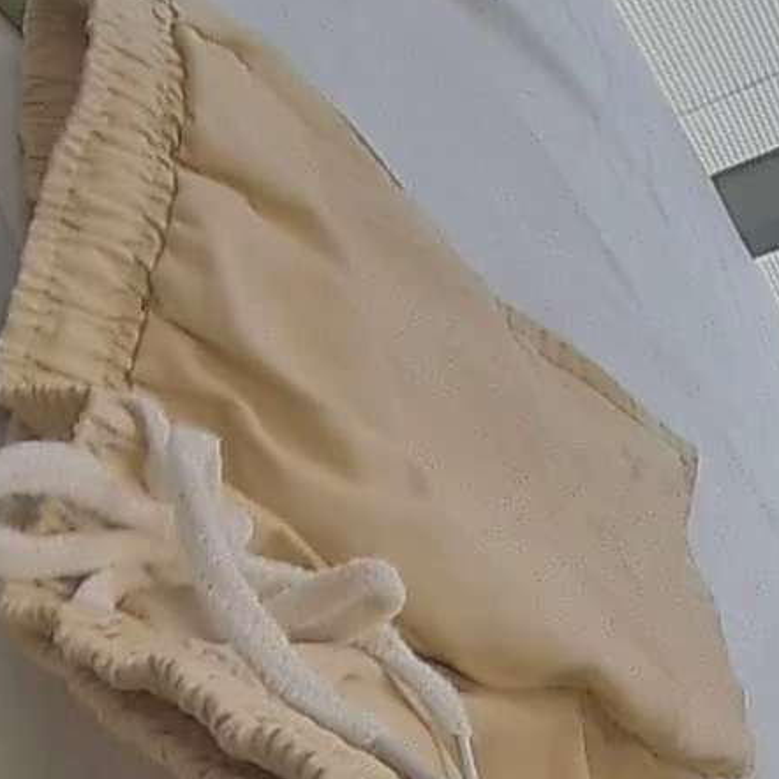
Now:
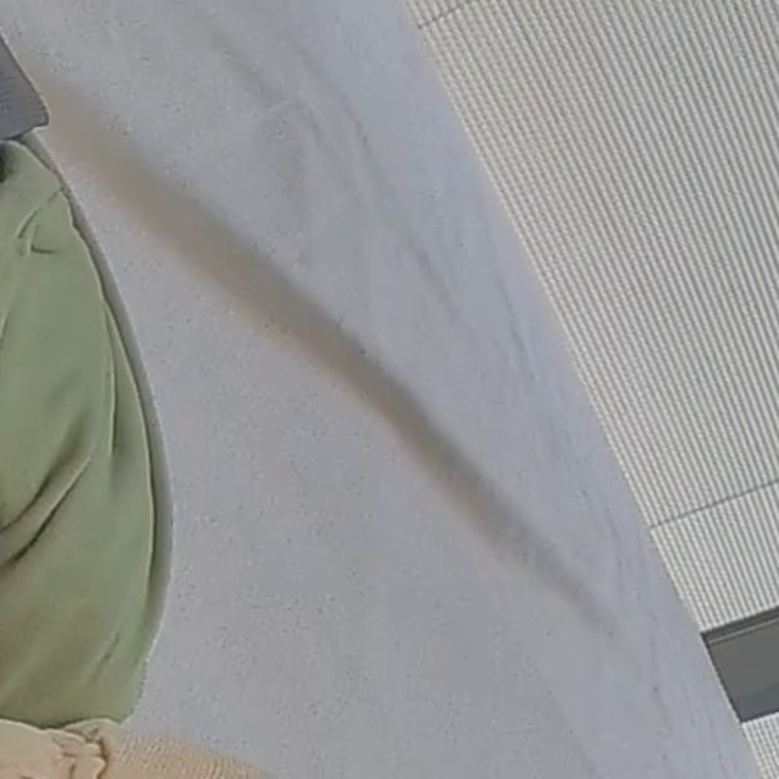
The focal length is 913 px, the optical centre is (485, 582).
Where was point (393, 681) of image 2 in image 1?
[382, 73]
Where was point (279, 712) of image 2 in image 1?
[288, 63]
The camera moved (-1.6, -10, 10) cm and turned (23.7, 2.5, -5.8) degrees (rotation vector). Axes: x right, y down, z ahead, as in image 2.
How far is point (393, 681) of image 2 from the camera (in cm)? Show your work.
Match in image 1: (382, 73)
Lens distortion: too large to triangulate
Depth ≈ 34.1 cm
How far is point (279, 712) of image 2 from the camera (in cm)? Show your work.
Match in image 1: (288, 63)
Lens distortion: too large to triangulate
Depth ≈ 26.4 cm
